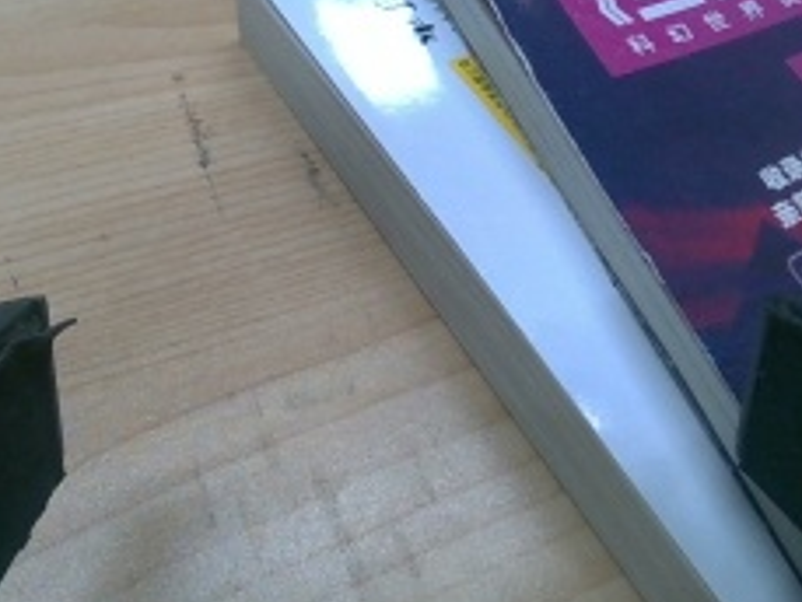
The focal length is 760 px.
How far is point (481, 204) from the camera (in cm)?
13.2
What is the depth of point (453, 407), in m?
0.134
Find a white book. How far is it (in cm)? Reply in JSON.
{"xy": [355, 43], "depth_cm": 15.4}
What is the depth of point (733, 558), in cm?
10.2
